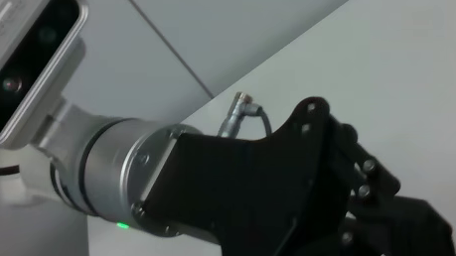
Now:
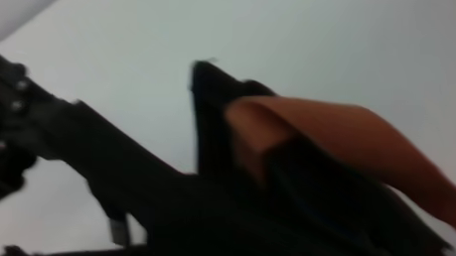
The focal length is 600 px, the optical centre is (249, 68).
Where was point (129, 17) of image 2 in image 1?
[406, 35]
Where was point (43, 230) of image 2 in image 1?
hidden
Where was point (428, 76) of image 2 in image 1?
out of view
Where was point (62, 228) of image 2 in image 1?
out of view
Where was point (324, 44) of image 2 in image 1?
out of view
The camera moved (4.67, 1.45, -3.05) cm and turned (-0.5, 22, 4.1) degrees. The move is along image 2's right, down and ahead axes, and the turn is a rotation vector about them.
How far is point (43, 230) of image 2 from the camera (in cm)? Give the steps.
In image 1: hidden, so can't triangulate
Depth ≈ 49.9 cm
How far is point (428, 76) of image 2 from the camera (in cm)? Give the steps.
In image 1: out of view, so can't triangulate
Depth ≈ 46.4 cm
